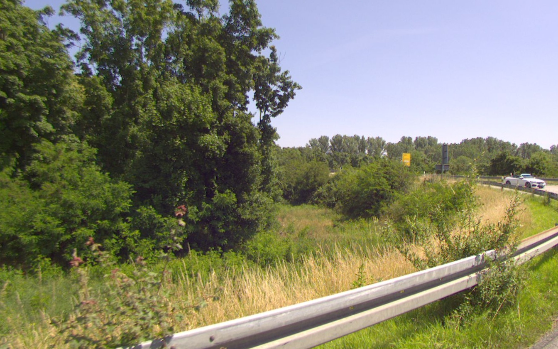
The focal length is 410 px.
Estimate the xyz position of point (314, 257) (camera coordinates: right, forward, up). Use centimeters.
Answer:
(222, 2581, -501)

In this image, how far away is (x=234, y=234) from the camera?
2603 centimetres

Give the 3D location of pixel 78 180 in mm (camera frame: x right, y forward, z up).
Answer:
(-10168, 21229, -279)

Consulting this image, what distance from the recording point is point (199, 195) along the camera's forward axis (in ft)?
82.6

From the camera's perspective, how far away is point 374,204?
45489 millimetres

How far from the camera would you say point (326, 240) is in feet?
99.7

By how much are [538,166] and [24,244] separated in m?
78.0

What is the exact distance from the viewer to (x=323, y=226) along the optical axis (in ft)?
144

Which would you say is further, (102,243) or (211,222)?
(211,222)

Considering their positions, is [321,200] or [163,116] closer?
[163,116]

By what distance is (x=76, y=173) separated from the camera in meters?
23.0

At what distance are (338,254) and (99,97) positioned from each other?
17872 millimetres

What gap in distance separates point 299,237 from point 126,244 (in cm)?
1328

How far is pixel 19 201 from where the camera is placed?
20.6 m

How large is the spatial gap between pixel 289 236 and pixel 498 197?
1445 cm

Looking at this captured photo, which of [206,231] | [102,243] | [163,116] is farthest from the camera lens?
[206,231]

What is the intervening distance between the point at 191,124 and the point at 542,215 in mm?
17458

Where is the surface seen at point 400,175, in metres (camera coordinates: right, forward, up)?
(13.89, 46.56, -0.17)

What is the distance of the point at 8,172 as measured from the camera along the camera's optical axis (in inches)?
943

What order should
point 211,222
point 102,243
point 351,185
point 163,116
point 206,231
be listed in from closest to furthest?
point 102,243 < point 163,116 < point 211,222 < point 206,231 < point 351,185

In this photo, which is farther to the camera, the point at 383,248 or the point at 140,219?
the point at 383,248

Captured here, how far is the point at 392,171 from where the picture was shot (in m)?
45.4

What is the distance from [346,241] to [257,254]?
975 centimetres
